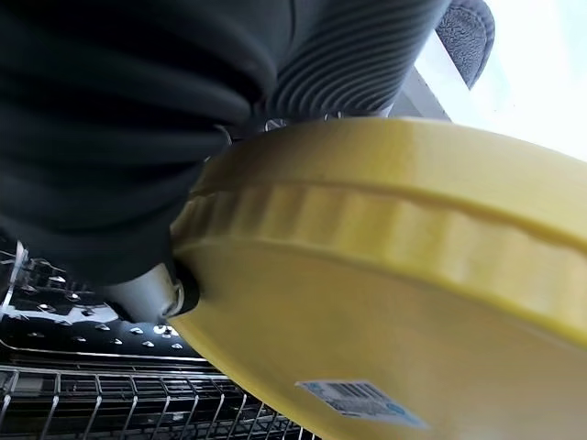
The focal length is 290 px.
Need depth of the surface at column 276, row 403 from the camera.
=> 203mm
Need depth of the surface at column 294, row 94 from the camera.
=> 79mm
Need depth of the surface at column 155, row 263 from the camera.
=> 77mm
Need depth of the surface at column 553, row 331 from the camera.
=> 54mm
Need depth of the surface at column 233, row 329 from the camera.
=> 134mm
